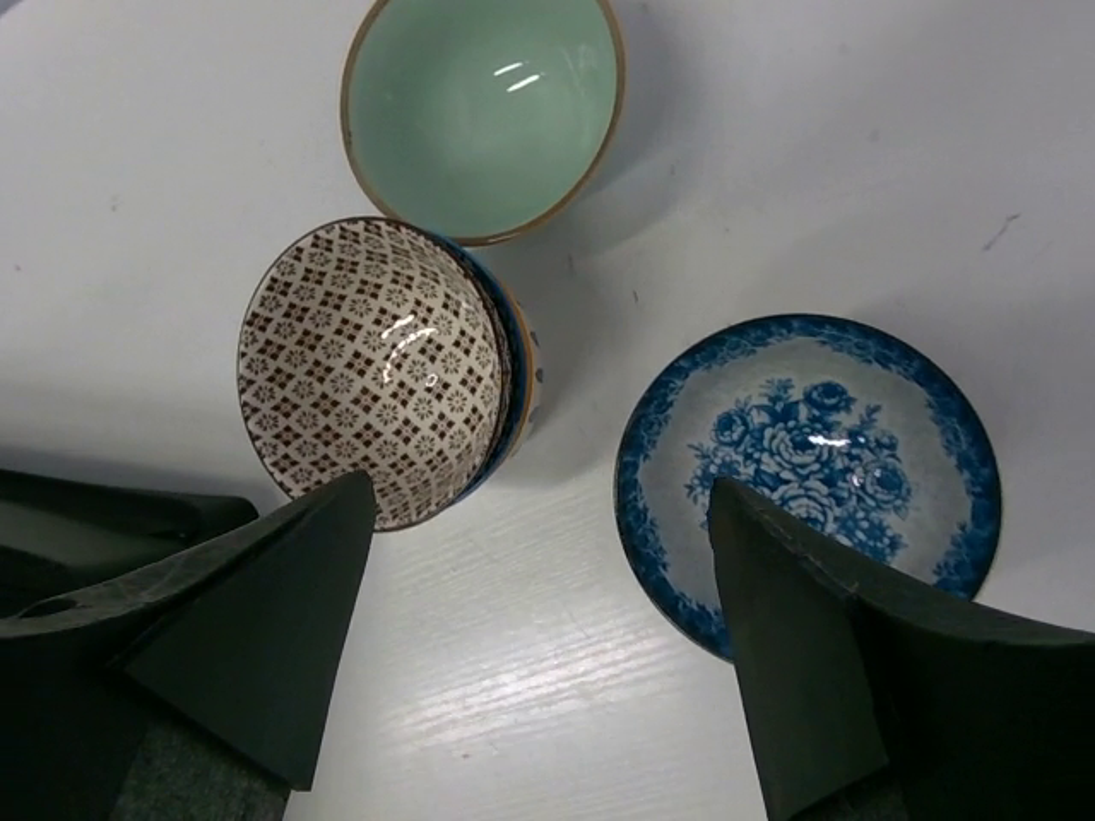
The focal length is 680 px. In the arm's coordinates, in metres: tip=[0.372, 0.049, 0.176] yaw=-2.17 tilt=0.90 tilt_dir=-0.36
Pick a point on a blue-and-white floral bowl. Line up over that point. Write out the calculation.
Blue-and-white floral bowl: pixel (811, 409)
Going straight down, the gripper lands at: (621, 457)
Error right in the image ≈ 0.065 m
Error up in the image ≈ 0.017 m
Image right, in the arm's axes = (cos(yaw), sin(yaw)) = (cos(-2.17), sin(-2.17)) = (-0.564, -0.826)
Image up, in the arm's axes = (-sin(yaw), cos(yaw)) = (0.826, -0.564)
Move = error right × image right + error up × image up = 0.065 × (-0.564, -0.826) + 0.017 × (0.826, -0.564) = (-0.023, -0.063) m
New position = tip + move = (0.372, 0.049) + (-0.023, -0.063) = (0.349, -0.014) m
Distance to move = √((-0.023)² + (-0.063)²) = 0.067 m
Already lined up (within 0.02 m)? 0.067 ≥ 0.02, so no
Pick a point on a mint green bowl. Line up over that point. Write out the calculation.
Mint green bowl: pixel (481, 103)
Going straight down, the gripper lands at: (621, 457)
Error right in the image ≈ -0.074 m
Error up in the image ≈ 0.152 m
Image right, in the arm's axes = (cos(yaw), sin(yaw)) = (cos(-2.17), sin(-2.17)) = (-0.564, -0.826)
Image up, in the arm's axes = (-sin(yaw), cos(yaw)) = (0.826, -0.564)
Move = error right × image right + error up × image up = -0.074 × (-0.564, -0.826) + 0.152 × (0.826, -0.564) = (0.167, -0.025) m
New position = tip + move = (0.372, 0.049) + (0.167, -0.025) = (0.539, 0.024) m
Distance to move = √(0.167² + (-0.025)²) = 0.169 m
Already lined up (within 0.02 m)? 0.169 ≥ 0.02, so no
